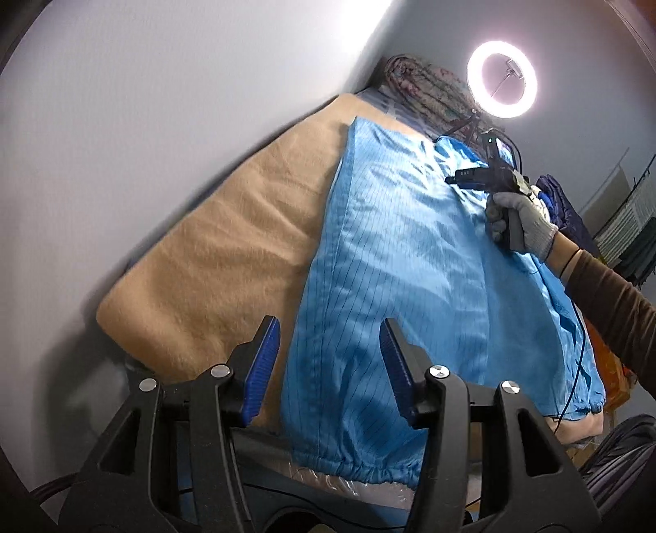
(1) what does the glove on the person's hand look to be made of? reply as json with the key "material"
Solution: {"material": "knit fabric"}
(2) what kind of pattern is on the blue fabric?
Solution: thin dark pinstripes
(3) How far is point x=197, y=387 away from the light blue pinstriped garment near x=393, y=262 in centimeters? Round it.
Solution: 18
(4) How far does the camera sit from the light blue pinstriped garment near x=393, y=262 in centimeters? Round it.
Solution: 21
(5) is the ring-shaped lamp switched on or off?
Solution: on, glowing bright white
